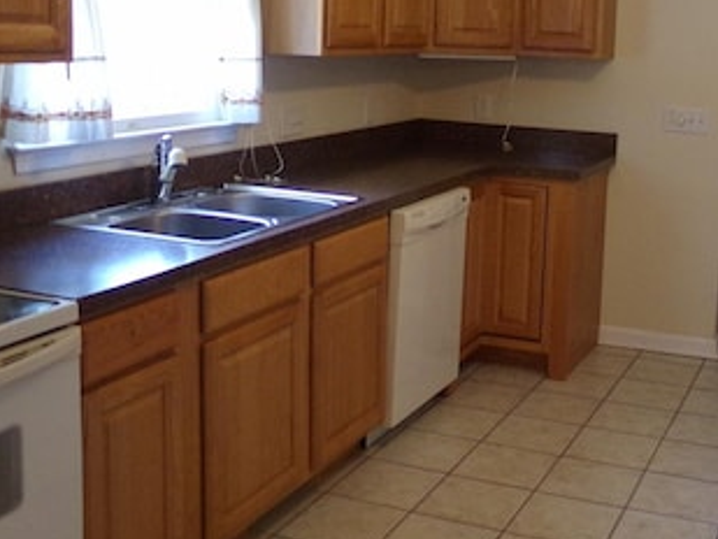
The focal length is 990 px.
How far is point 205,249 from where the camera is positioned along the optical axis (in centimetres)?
252

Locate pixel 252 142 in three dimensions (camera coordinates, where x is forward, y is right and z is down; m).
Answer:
(3.65, -0.38, -0.46)

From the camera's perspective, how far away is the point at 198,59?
3.33 metres

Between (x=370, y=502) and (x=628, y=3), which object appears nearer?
(x=370, y=502)

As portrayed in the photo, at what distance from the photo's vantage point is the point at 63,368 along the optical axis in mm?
2025

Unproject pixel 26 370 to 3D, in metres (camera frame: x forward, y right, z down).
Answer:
(1.92, -0.59, 0.18)

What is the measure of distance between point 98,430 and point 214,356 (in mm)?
401

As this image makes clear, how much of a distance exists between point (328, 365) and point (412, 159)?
1475 millimetres

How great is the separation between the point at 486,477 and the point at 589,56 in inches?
76.4

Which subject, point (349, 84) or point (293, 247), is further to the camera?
point (349, 84)

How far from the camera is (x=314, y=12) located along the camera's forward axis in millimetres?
3424

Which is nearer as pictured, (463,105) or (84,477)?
(84,477)

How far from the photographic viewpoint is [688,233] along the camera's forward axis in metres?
4.41

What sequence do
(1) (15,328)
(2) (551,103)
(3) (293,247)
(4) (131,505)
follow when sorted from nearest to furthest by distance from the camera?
(1) (15,328)
(4) (131,505)
(3) (293,247)
(2) (551,103)

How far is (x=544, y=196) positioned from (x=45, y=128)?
6.93 ft

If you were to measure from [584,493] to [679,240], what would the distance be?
1680 mm

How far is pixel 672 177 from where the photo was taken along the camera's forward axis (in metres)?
4.39

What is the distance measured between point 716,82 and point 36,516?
3357mm

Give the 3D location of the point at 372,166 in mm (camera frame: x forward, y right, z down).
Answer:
(4072, 61, -426)

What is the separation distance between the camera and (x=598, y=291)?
4.58 meters

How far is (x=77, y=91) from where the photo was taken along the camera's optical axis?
2.79 m

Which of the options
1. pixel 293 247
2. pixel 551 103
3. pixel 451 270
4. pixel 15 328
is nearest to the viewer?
pixel 15 328

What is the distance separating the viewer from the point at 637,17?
14.1ft
